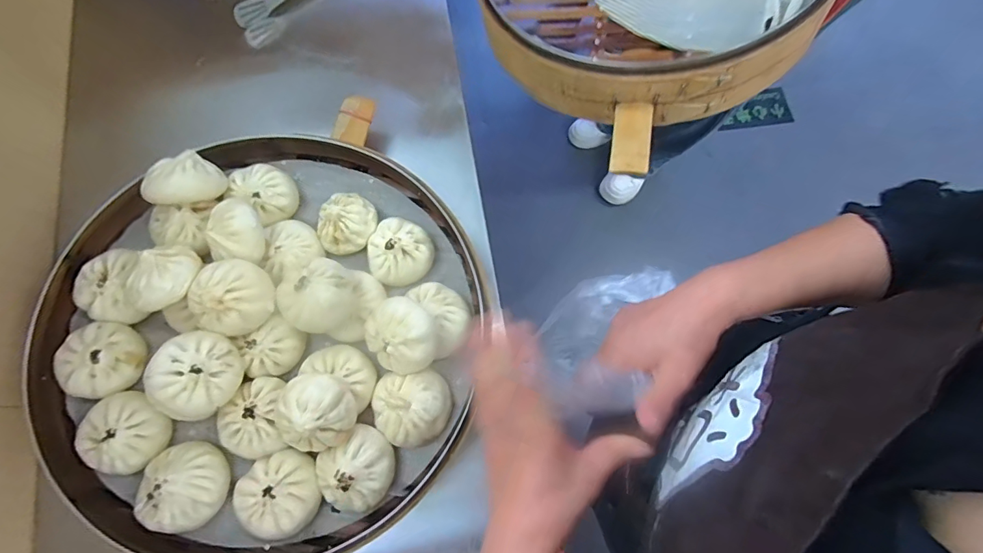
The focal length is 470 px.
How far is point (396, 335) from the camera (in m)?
0.50
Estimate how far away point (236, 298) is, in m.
0.49
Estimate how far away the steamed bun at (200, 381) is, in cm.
49.2
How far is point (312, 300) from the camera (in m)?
0.51
